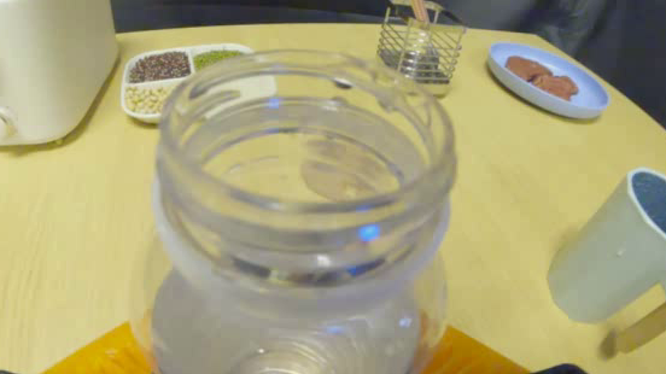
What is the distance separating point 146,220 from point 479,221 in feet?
0.780

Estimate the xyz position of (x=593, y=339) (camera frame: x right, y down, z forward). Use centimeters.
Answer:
(18.4, 12.6, 21.2)

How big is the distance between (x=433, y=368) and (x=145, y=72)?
1.213 ft

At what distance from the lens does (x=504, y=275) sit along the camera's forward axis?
0.251m

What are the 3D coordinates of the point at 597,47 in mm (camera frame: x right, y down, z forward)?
(774, -421, 875)

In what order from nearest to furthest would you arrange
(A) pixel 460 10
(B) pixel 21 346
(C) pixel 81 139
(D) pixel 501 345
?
(B) pixel 21 346 < (D) pixel 501 345 < (C) pixel 81 139 < (A) pixel 460 10

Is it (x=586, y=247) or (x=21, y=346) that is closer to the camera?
(x=21, y=346)

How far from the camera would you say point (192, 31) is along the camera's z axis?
490mm

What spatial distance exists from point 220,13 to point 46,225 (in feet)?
1.777

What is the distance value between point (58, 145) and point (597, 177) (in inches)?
20.67

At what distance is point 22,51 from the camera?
209 millimetres

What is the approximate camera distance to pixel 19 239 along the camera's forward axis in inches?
7.92

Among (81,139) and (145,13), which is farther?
(145,13)

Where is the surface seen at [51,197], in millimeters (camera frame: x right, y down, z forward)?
(-202, 14, 234)

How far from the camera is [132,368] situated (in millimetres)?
93

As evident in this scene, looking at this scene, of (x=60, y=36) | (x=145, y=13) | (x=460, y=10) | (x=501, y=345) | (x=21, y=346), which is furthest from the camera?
(x=460, y=10)

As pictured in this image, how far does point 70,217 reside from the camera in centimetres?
22.5

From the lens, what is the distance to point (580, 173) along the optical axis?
357mm

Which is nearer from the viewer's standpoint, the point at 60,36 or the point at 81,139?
the point at 60,36

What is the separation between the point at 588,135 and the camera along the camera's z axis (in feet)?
1.374

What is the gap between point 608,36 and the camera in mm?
858

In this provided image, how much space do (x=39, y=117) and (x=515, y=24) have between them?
0.913 meters

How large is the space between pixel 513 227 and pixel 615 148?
10.46 inches
